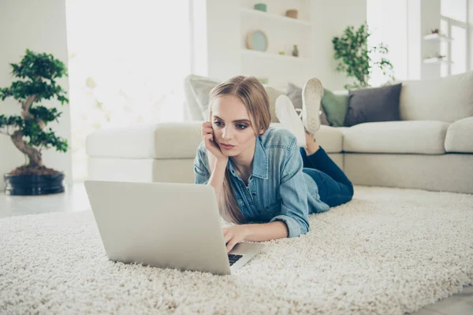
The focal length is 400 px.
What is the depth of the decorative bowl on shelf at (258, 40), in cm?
526.6
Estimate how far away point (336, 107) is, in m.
3.68
